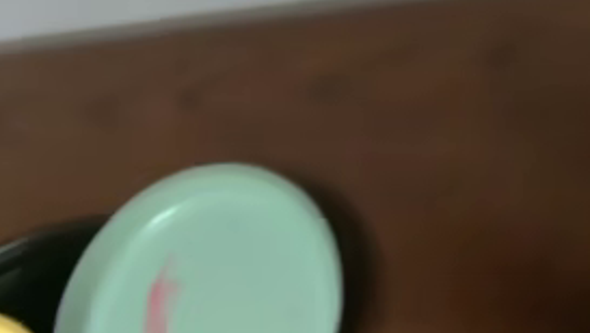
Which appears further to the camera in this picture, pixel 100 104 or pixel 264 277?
pixel 100 104

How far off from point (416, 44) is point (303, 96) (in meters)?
0.097

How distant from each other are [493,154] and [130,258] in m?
0.248

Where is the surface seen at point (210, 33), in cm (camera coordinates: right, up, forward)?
(-7.5, 11.8, 62.9)

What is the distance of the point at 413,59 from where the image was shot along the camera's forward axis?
54.1cm

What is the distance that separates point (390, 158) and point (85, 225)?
0.222 meters

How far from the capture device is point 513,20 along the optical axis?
1.775 feet

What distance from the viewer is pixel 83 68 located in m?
0.645

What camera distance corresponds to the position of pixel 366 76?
0.542 meters

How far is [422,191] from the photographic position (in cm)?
46.0

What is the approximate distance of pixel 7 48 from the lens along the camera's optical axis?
69.0 centimetres

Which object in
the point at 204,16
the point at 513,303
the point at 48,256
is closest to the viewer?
the point at 513,303

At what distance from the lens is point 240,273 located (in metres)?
0.429

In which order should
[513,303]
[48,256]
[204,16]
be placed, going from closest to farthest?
[513,303] → [48,256] → [204,16]

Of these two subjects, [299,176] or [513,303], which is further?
[299,176]

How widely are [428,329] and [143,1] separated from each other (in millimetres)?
392

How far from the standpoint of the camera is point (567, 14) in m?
0.531

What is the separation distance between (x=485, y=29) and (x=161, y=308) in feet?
1.045

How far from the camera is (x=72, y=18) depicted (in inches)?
25.62

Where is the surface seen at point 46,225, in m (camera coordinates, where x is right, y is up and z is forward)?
(-0.185, -0.044, 0.520)

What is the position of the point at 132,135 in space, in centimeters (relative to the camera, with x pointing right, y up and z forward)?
(-13.1, 2.5, 56.8)

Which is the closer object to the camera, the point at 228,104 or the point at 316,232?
the point at 316,232

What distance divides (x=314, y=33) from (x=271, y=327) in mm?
280
